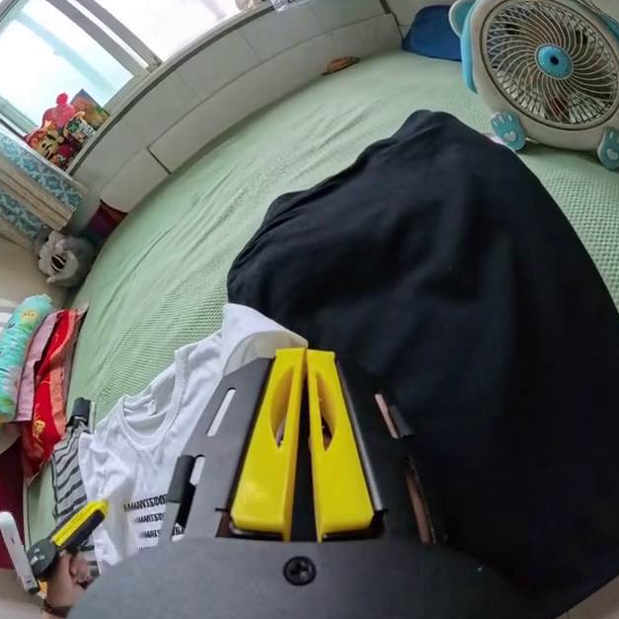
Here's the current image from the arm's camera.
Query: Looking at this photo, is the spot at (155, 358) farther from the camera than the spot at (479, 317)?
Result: Yes.
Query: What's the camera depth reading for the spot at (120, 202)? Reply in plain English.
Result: In this image, the depth of the spot at (120, 202) is roughly 1.308 m.
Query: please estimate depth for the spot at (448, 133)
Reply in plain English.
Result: The camera sees the spot at (448, 133) at a depth of 0.199 m.
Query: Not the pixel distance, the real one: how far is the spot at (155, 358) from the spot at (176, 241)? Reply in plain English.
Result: The 3D distance between the spot at (155, 358) and the spot at (176, 241) comes to 0.397 m.
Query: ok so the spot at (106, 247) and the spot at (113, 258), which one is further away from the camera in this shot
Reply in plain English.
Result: Given the spot at (106, 247) and the spot at (113, 258), the farther one from the lens is the spot at (106, 247).
